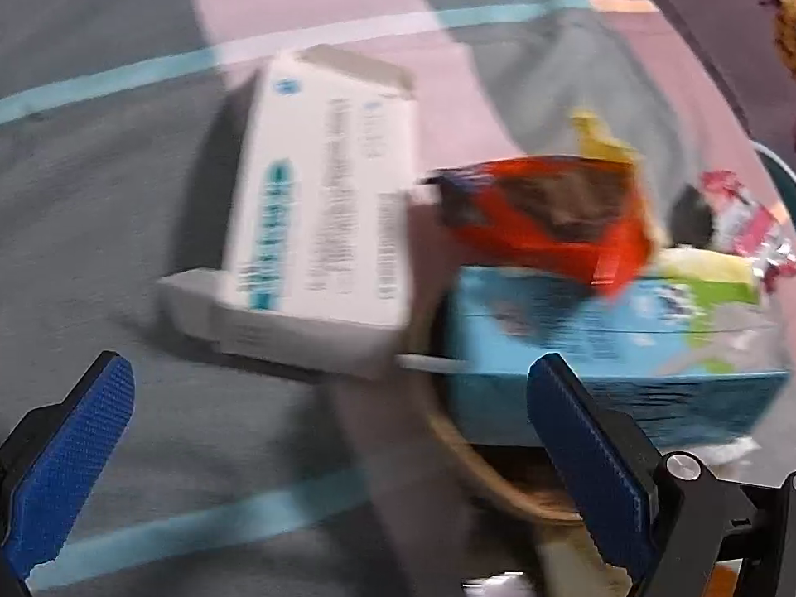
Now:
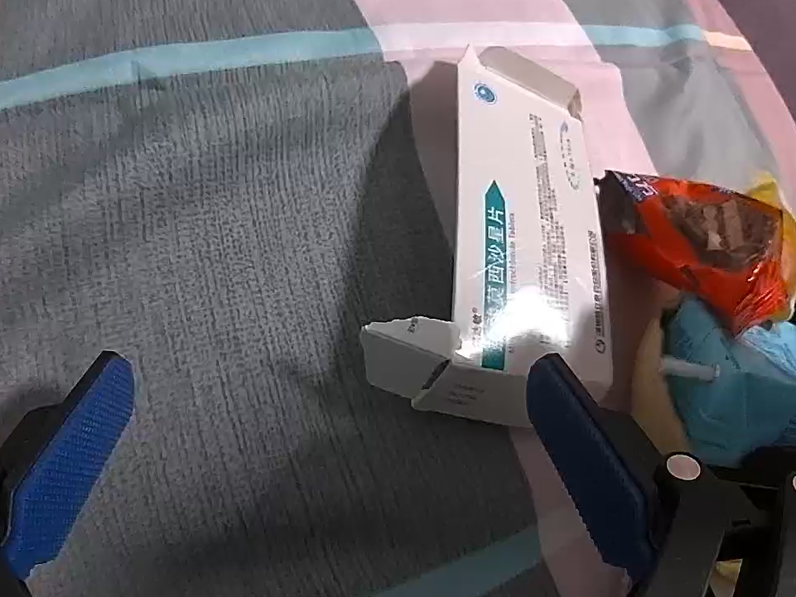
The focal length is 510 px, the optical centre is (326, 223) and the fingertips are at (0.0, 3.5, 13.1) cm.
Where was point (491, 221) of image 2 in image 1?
[273, 190]
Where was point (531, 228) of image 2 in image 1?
[313, 193]
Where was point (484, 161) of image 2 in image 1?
[275, 142]
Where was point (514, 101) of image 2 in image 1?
[322, 89]
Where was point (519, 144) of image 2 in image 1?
[313, 125]
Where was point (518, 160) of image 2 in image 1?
[309, 138]
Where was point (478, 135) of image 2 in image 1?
[271, 122]
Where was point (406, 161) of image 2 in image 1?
[229, 153]
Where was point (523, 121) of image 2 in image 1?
[322, 105]
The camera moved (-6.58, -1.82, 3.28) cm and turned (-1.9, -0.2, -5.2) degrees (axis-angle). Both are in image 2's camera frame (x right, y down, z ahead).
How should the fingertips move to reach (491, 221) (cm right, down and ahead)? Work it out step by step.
Match in image 1: (273, 190)
Lens distortion: small
With the camera's turn undone = (273, 190) rotated by (1.9, 0.2, 5.2) degrees = (279, 168)
Parallax in x = 279 - 491 = -212 px
Pixels from centre = 279 - 326 = -47 px
Depth = (focal length · move right - pixels from centre · move ahead) / parallax = (510 · (-6.58) - (-47) · 3.28) / (-212) = (-3355.8 - (-154.16)) / (-212) = -3201.64 / (-212) = 15.1 cm
Right of the camera ≈ 5.1 cm
Down from the camera ≈ 0.0 cm
Offset = (right, down, depth) - fingertips = (5.1, 0.0, 15.1) - (0.0, 3.5, 13.1) = (5.1, -3.5, 2.0) cm
If I closed now, would that point be between the fingertips? no
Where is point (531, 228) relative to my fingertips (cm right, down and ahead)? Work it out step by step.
Match in image 1: (313, 193)
Lens distortion: small
With the camera's turn undone = (313, 193) rotated by (1.9, 0.2, 5.2) degrees = (318, 175)
Parallax in x = 318 - 531 = -213 px
Pixels from centre = 318 - 326 = -8 px
Depth = (focal length · move right - pixels from centre · move ahead) / parallax = (510 · (-6.58) - (-8) · 3.28) / (-213) = (-3355.8 - (-26.24)) / (-213) = -3329.56 / (-213) = 15.6 cm
Right of the camera ≈ 6.6 cm
Down from the camera ≈ 0.2 cm
Offset = (right, down, depth) - fingertips = (6.6, 0.2, 15.6) - (0.0, 3.5, 13.1) = (6.6, -3.3, 2.5) cm
If I closed now, would that point be between the fingertips? no
